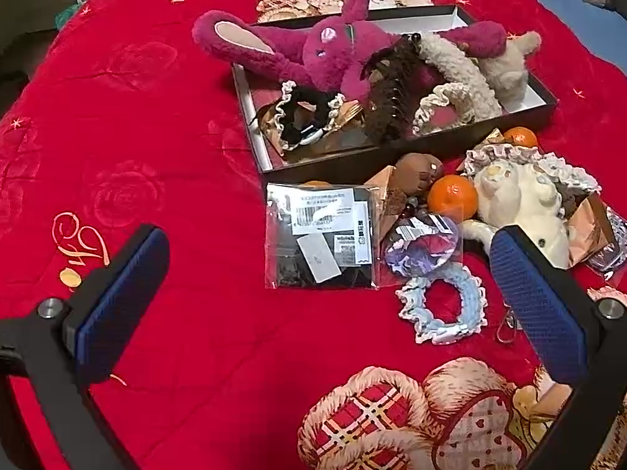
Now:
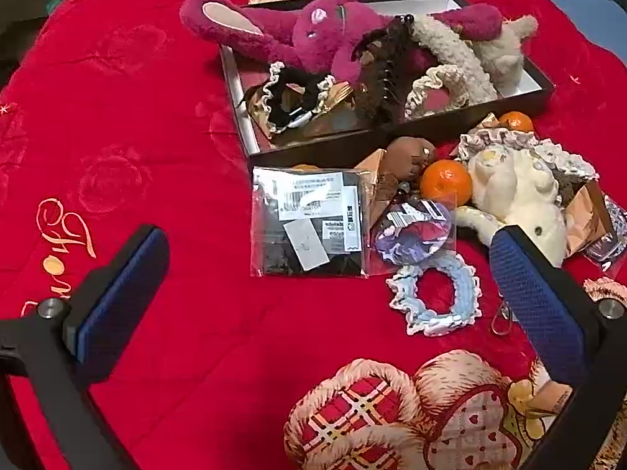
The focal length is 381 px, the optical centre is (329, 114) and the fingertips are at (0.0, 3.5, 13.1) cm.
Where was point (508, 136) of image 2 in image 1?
[513, 151]
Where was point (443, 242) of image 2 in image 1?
[451, 255]
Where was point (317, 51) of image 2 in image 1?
[327, 70]
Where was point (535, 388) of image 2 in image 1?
[539, 394]
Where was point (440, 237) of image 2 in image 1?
[448, 250]
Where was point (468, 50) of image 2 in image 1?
[473, 67]
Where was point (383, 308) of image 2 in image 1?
[392, 317]
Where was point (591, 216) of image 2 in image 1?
[593, 227]
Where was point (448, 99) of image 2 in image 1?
[455, 115]
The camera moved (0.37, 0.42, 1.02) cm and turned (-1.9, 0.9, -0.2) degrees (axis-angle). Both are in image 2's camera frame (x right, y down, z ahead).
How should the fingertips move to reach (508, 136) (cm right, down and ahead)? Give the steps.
In image 1: (513, 151)
Lens distortion: too large to triangulate
Estimated depth ≈ 27.1 cm
Right of the camera ≈ 13.8 cm
Down from the camera ≈ 1.7 cm
Offset = (right, down, depth) − fingertips = (13.8, 1.7, 27.1) − (0.0, 3.5, 13.1) = (13.8, -1.8, 14.0) cm
Would closing now pinch that exact spot? no
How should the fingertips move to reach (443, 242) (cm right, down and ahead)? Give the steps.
In image 1: (451, 255)
Lens distortion: too large to triangulate
Estimated depth ≈ 22.4 cm
Right of the camera ≈ 7.2 cm
Down from the camera ≈ 8.1 cm
Offset = (right, down, depth) − fingertips = (7.2, 8.1, 22.4) − (0.0, 3.5, 13.1) = (7.2, 4.6, 9.3) cm
Would closing now pinch that exact spot? no
